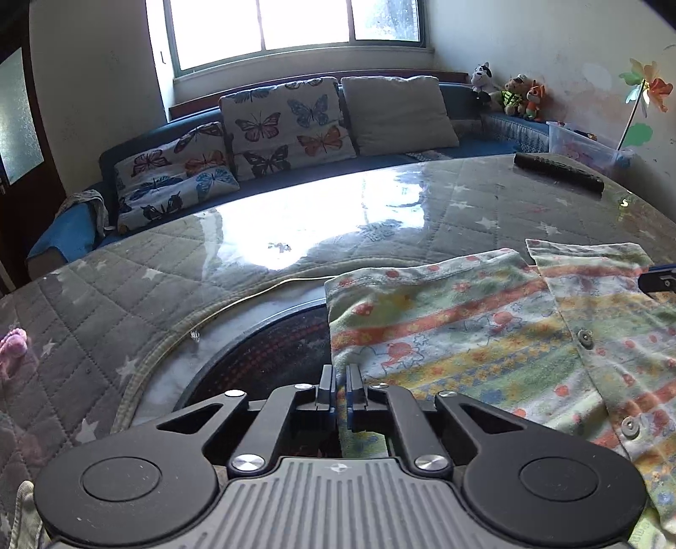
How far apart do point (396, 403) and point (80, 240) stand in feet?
4.714

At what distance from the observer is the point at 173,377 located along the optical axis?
0.604 ft

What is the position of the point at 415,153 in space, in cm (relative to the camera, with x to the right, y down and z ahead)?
(40.0, -77.9, 154.2)

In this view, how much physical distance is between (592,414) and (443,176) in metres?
0.349

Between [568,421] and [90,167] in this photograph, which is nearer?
[568,421]

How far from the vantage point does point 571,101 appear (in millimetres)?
1138

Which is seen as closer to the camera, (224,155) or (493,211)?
(493,211)

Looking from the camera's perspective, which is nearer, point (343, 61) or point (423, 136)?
point (423, 136)

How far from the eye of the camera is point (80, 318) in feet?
0.771

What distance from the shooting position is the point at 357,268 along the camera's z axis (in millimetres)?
250

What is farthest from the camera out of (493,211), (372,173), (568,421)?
(372,173)

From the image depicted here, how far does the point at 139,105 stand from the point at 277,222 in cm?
168.5

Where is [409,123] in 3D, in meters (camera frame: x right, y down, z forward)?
(0.376, -0.955, 1.518)

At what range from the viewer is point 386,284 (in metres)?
0.226

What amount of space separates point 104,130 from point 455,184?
73.45 inches

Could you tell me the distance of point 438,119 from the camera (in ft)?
5.053

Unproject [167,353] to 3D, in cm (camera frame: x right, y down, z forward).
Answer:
(-12.4, 4.1, 19.8)

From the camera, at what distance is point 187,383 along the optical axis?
18.0 cm

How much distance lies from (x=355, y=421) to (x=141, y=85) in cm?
193.1

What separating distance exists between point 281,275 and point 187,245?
0.453ft

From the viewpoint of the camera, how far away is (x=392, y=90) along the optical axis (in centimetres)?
143.4

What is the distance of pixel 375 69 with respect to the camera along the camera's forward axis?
2032mm

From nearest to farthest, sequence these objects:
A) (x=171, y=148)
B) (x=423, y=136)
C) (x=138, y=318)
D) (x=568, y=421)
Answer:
(x=568, y=421) < (x=138, y=318) < (x=171, y=148) < (x=423, y=136)
